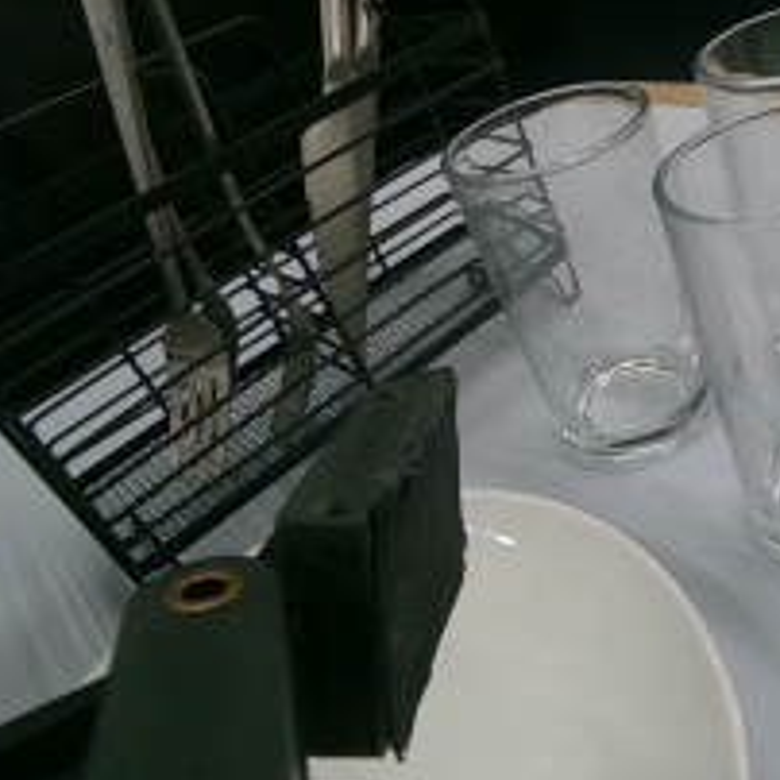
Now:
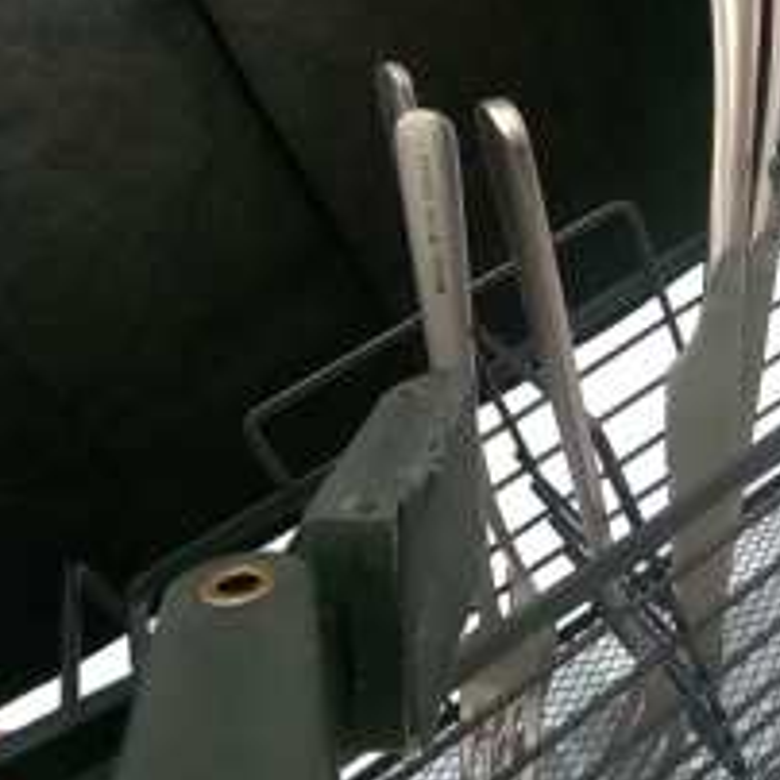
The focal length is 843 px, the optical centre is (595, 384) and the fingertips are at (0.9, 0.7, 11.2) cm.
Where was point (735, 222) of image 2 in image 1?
[341, 40]
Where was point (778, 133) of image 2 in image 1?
out of view
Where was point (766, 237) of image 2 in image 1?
[367, 51]
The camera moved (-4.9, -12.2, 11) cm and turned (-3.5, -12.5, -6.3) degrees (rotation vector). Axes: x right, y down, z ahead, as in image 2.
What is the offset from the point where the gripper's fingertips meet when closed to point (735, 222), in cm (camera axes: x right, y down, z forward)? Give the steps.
In image 1: (341, 40)
Lens distortion: small
Corrected for the turn = (341, 40) rotated by (3.5, 12.5, 6.3) degrees = (569, -24)
Disparity in y = -24 - 222 = -246 px
Pixels from centre = -24 - 384 = -408 px
Depth = (focal length * move down - pixels from centre * move ahead) / disparity = (843 * (-12.2) - (-408) * 11) / (-246) = (-10284.6 - (-4488)) / (-246) = -5796.6 / (-246) = 23.6 cm
Right of the camera = (x - centre x) * depth / focal length = (735 - 595) * 23.6 / 843 = 3.9 cm
Down from the camera = (y - centre y) * depth / focal length = (222 - 384) * 23.6 / 843 = -4.5 cm
From the fingertips = (right, down, depth) - fingertips = (3.9, -4.5, 23.6) - (0.9, 0.7, 11.2) = (3.0, -5.2, 12.4) cm
Between the fingers? no
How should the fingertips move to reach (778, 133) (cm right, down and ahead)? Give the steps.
In image 1: out of view, so can't triangulate
Depth by eye ≈ 23.1 cm
Right of the camera = (x - centre x) * depth / focal length = (778 - 595) * 23.1 / 843 = 5.0 cm
Down from the camera = (y - centre y) * depth / focal length = (133 - 384) * 23.1 / 843 = -6.9 cm
From the fingertips = (right, down, depth) - fingertips = (5.0, -6.9, 23.1) - (0.9, 0.7, 11.2) = (4.1, -7.6, 11.9) cm
Between the fingers? no
